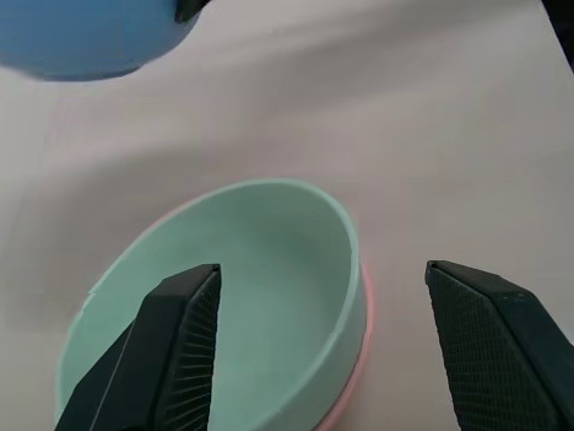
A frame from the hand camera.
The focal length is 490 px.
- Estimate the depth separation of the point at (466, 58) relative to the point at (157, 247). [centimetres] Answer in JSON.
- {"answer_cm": 6.5}
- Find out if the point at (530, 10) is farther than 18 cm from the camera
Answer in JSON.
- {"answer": true}
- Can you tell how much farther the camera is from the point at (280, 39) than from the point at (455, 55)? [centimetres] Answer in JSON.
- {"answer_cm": 6.4}
